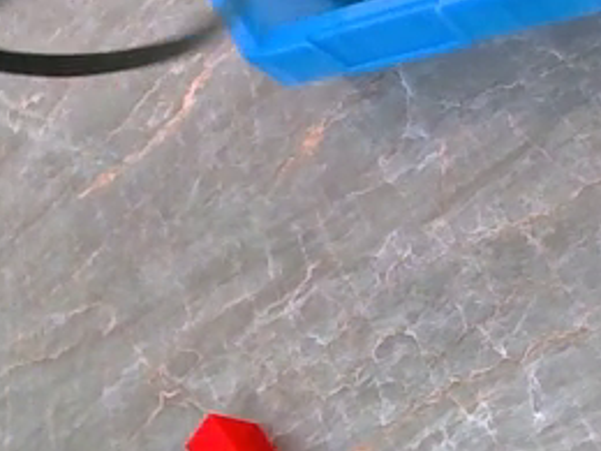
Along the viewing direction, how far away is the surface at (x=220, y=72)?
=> Approximately 552 millimetres.
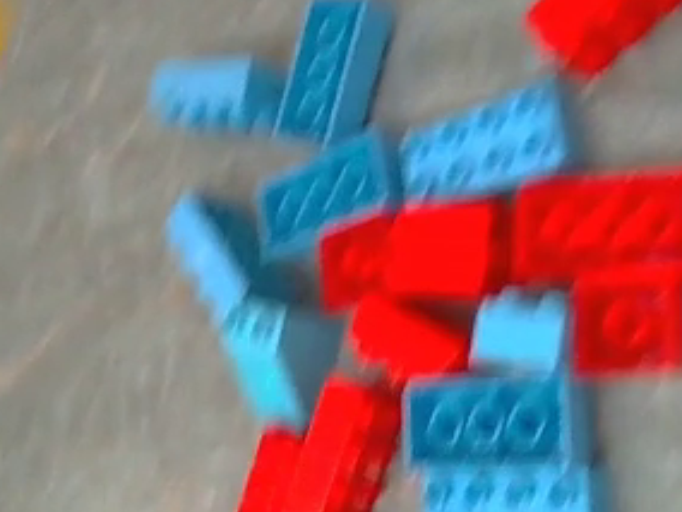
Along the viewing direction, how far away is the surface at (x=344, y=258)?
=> Approximately 375 millimetres.
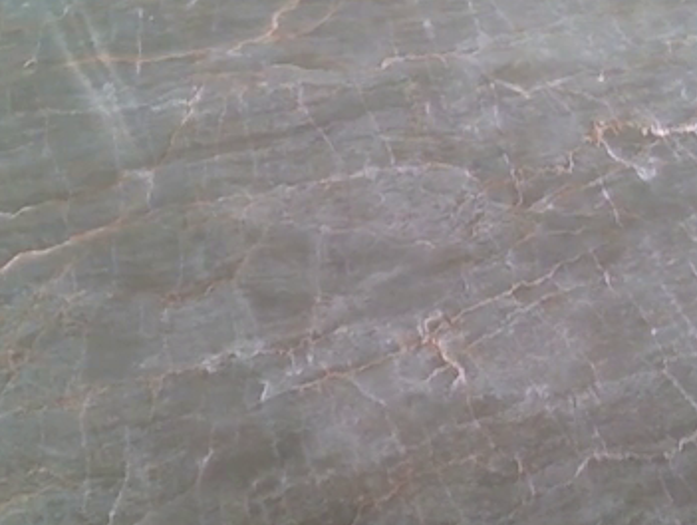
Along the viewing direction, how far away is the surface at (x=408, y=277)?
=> Approximately 214 millimetres.
